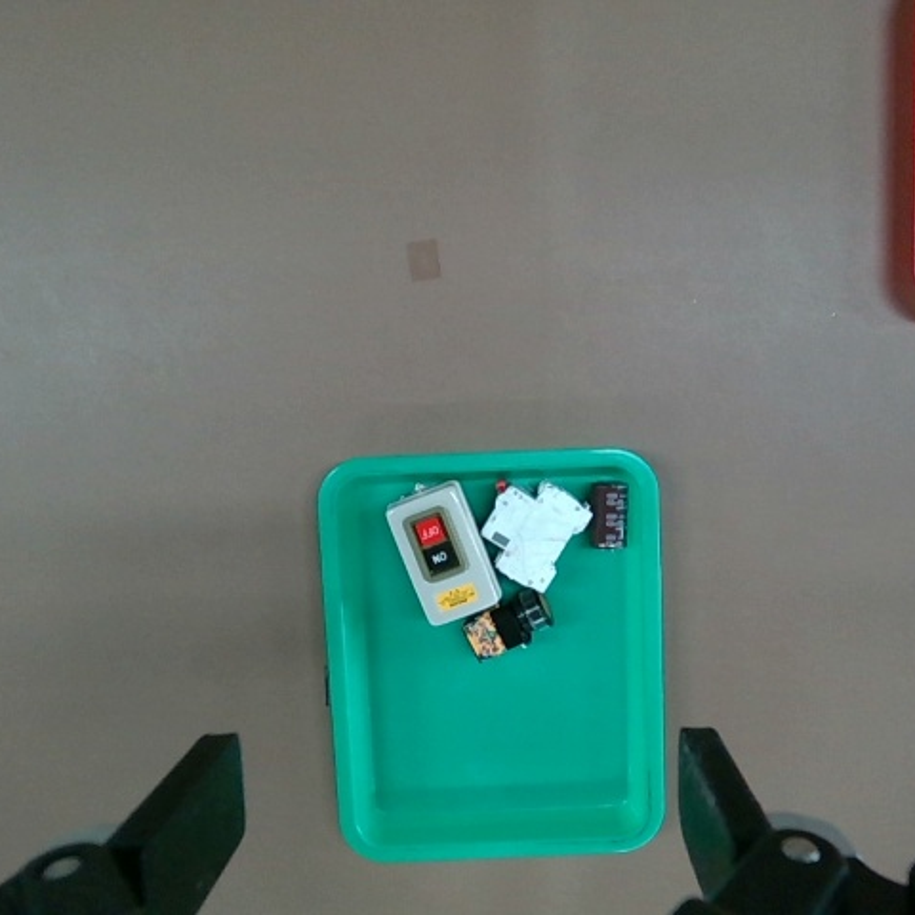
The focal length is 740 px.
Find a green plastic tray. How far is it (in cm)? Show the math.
Position in the image: (374, 765)
Opposite edges: (487, 452), (502, 859)
Size in the image = √((502 − 487)² + (859 − 452)²) = 407 px
Actual size ≈ 33.6 cm
Depth = focal length × actual size ÷ size in the image = 740 × 33.6 ÷ 407 = 61.1 cm
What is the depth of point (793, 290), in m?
0.581
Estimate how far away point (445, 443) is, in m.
0.593
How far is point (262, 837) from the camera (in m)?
0.630
